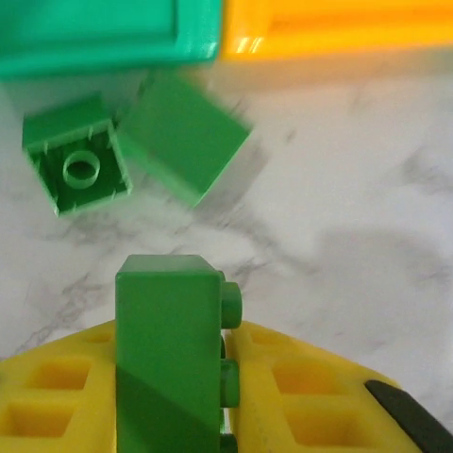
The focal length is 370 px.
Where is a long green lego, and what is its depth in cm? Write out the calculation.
Pixel: (176, 302)
Edges: (116, 354), (221, 354)
Size in the image = 221 - 116 = 105 px
Physical size ≈ 1.9 cm
Distance = focal length × physical size / size in the image = 370 × 1.9 / 105 = 6.7 cm
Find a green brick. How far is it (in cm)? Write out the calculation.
Pixel: (71, 148)
Edges: (59, 109), (91, 206)
Size in the image = √((91 - 59)² + (206 - 109)²) = 102 px
Physical size ≈ 3.9 cm
Distance = focal length × physical size / size in the image = 370 × 3.9 / 102 = 14.1 cm
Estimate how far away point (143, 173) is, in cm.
15.8
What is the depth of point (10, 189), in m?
0.15
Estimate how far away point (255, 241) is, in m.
0.16
